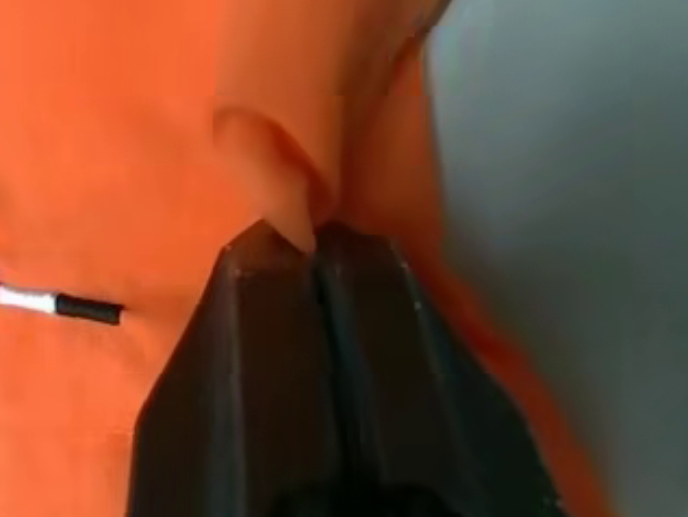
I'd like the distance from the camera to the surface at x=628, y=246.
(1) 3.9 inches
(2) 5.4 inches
(1) 3.9 inches
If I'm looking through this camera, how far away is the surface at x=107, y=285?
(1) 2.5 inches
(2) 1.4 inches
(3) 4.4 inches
(3) 4.4 inches
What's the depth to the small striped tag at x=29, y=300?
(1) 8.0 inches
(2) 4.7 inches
(2) 4.7 inches
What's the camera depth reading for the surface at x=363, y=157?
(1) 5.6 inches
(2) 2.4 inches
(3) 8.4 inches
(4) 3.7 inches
(4) 3.7 inches
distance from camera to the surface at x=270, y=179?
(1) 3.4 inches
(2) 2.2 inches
(1) 3.4 inches
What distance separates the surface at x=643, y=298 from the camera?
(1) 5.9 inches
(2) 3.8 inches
(2) 3.8 inches
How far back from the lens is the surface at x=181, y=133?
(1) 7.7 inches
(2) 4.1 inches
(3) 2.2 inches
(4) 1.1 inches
(2) 4.1 inches
